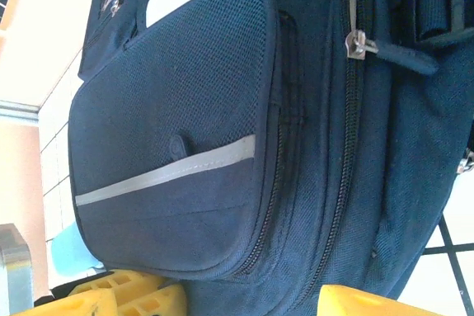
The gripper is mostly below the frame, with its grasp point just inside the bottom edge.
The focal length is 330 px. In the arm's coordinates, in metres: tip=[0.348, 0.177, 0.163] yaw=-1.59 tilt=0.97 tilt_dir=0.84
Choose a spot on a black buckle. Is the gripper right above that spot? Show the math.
Black buckle: pixel (445, 4)
Going straight down, the gripper lands at: (351, 268)
Gap right in the image ≈ 0.042 m
Gap up in the image ≈ 0.112 m
Image right, in the arm's axes = (cos(yaw), sin(yaw)) = (cos(-1.59), sin(-1.59)) = (-0.019, -1.000)
Image up, in the arm's axes = (-sin(yaw), cos(yaw)) = (1.000, -0.019)
Move = gap right * image right + gap up * image up = 0.042 * (-0.019, -1.000) + 0.112 * (1.000, -0.019) = (0.111, -0.044) m
Target = tip + move = (0.348, 0.177) + (0.111, -0.044) = (0.459, 0.133) m
Distance to move = sqrt(0.111^2 + (-0.044)^2) = 0.119 m
Lined up (within 0.02 m)? 0.119 >= 0.02, so no
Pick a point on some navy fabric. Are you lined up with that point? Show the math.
Navy fabric: pixel (337, 200)
Going straight down, the gripper lands at: (351, 268)
Gap right in the image ≈ 0.001 m
Gap up in the image ≈ 0.031 m
Image right, in the arm's axes = (cos(yaw), sin(yaw)) = (cos(-1.59), sin(-1.59)) = (-0.019, -1.000)
Image up, in the arm's axes = (-sin(yaw), cos(yaw)) = (1.000, -0.019)
Move = gap right * image right + gap up * image up = 0.001 * (-0.019, -1.000) + 0.031 * (1.000, -0.019) = (0.031, -0.002) m
Target = tip + move = (0.348, 0.177) + (0.031, -0.002) = (0.379, 0.175) m
Distance to move = sqrt(0.031^2 + (-0.002)^2) = 0.031 m
Lined up (within 0.02 m)? 0.031 >= 0.02, so no
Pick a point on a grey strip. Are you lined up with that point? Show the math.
Grey strip: pixel (231, 154)
Going straight down, the gripper lands at: (351, 268)
Gap right in the image ≈ -0.033 m
Gap up in the image ≈ 0.053 m
Image right, in the arm's axes = (cos(yaw), sin(yaw)) = (cos(-1.59), sin(-1.59)) = (-0.019, -1.000)
Image up, in the arm's axes = (-sin(yaw), cos(yaw)) = (1.000, -0.019)
Move = gap right * image right + gap up * image up = -0.033 * (-0.019, -1.000) + 0.053 * (1.000, -0.019) = (0.054, 0.032) m
Target = tip + move = (0.348, 0.177) + (0.054, 0.032) = (0.402, 0.209) m
Distance to move = sqrt(0.054^2 + 0.032^2) = 0.063 m
Lined up (within 0.02 m)? 0.063 >= 0.02, so no
